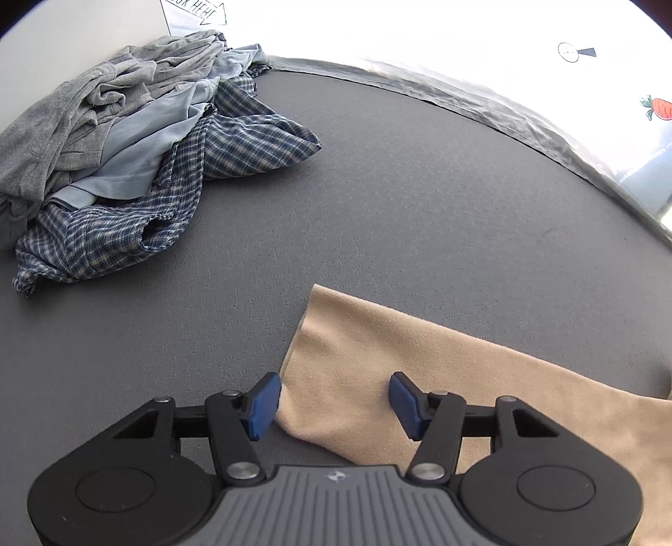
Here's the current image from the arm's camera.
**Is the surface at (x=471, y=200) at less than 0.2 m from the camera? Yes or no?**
No

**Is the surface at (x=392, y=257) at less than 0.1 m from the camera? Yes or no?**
No

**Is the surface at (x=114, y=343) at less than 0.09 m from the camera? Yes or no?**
No

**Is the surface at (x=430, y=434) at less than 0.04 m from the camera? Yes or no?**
No

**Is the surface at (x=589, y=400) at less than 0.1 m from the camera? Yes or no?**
No

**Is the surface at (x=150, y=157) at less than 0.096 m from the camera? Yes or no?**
No

